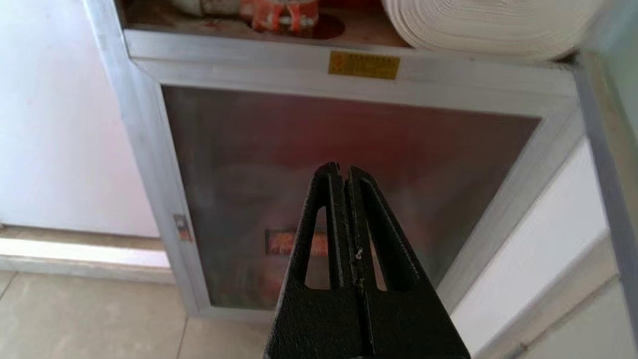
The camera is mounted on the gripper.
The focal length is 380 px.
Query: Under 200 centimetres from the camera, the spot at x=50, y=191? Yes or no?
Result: Yes.
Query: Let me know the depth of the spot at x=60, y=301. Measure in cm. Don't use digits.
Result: One hundred twenty centimetres.
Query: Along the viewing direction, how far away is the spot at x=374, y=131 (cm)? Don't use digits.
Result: Fifty-nine centimetres.
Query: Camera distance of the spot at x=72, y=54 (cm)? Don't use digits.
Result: Seventy-five centimetres.
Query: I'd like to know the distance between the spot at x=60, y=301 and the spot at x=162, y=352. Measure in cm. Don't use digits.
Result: Thirty-nine centimetres.
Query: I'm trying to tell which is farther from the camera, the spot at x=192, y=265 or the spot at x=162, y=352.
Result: The spot at x=162, y=352.
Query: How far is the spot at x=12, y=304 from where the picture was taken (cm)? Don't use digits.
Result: One hundred eighteen centimetres.
